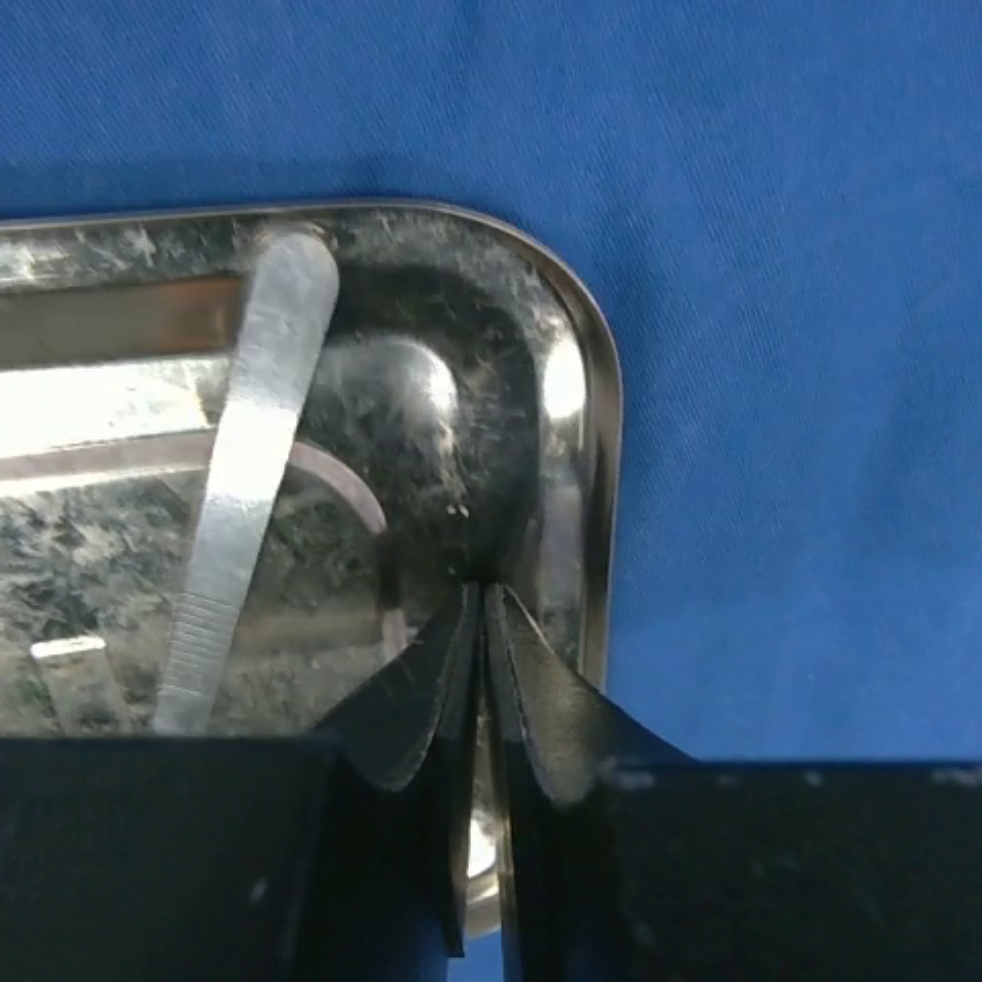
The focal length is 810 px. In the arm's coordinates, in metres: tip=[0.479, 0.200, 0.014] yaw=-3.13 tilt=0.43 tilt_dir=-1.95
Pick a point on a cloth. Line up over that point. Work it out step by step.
Cloth: at (839, 215)
Going straight down, the gripper lands at: (477, 600)
Gap right in the image ≈ 0.053 m
Gap up in the image ≈ 0.067 m
Image right, in the arm's axes = (cos(yaw), sin(yaw)) = (cos(-3.13), sin(-3.13)) = (-1.000, -0.012)
Image up, in the arm's axes = (-sin(yaw), cos(yaw)) = (0.012, -1.000)
Move = gap right · image right + gap up · image up = 0.053 · (-1.000, -0.012) + 0.067 · (0.012, -1.000) = (-0.052, -0.068) m
Target = tip + move = (0.479, 0.200) + (-0.052, -0.068) = (0.427, 0.132) m
Length of the move = √((-0.052)² + (-0.068)²) = 0.086 m
Lined up before the move (within 0.02 m)? 0.086 ≥ 0.02, so no
